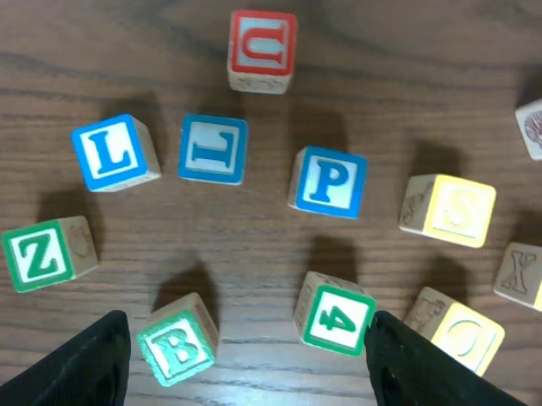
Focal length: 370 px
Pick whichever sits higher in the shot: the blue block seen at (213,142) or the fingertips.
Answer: The blue block seen at (213,142)
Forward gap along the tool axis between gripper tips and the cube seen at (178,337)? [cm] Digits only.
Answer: 5.7
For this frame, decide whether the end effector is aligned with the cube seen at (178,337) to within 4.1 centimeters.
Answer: No
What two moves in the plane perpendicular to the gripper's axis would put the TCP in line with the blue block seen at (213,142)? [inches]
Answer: left by 0.6, up by 0.9
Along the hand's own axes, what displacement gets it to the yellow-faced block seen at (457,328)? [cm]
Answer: right by 10.3, down by 5.8, forward by 6.0
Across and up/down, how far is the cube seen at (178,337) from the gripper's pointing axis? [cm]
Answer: left by 3.1, down by 6.1
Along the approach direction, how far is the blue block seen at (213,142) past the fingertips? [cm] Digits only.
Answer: 9.6
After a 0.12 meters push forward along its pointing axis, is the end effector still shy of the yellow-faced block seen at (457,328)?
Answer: No
